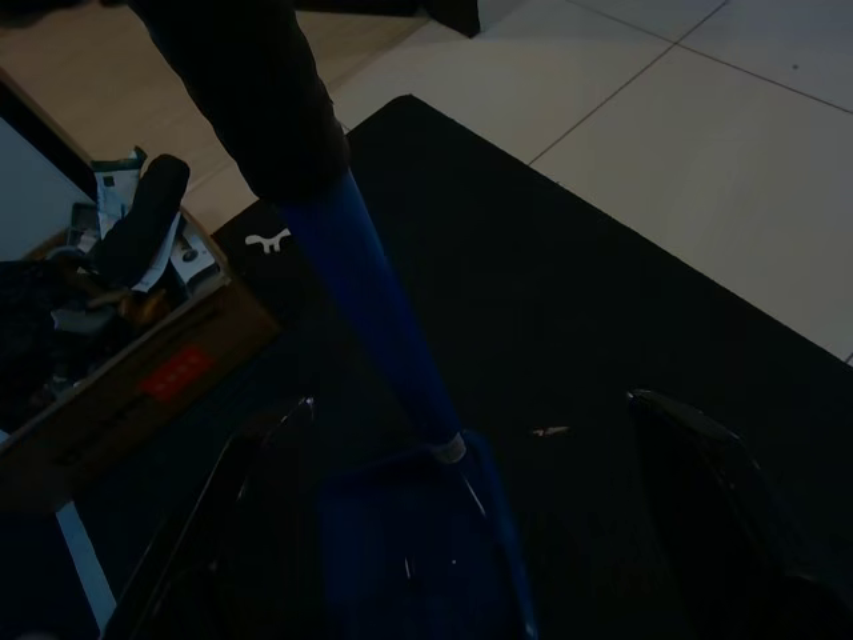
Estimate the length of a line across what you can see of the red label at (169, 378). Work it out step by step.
Physical size ≈ 8.9 cm
Endpoints: (150, 395), (203, 352)
Apparent size = √((203 − 150)² + (395 − 352)²) = 68 px
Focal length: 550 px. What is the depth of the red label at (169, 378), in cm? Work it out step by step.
Depth = focal length × physical size ÷ apparent size = 550 × 8.9 ÷ 68 = 72.0 cm
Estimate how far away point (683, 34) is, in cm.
108.9
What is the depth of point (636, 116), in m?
1.00
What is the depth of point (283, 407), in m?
0.10
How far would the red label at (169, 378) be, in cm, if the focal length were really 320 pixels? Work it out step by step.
Depth = focal length × physical size ÷ apparent size = 320 × 8.9 ÷ 68 = 41.9 cm
